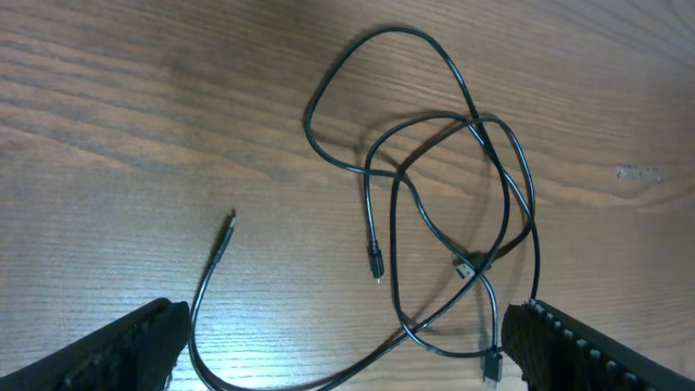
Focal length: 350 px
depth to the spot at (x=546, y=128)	35.9 cm.
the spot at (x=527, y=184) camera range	34.8 cm.
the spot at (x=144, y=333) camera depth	8.1 cm.
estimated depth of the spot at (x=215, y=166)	24.2 cm.
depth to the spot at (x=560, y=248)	36.6 cm.
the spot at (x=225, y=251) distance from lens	24.5 cm.
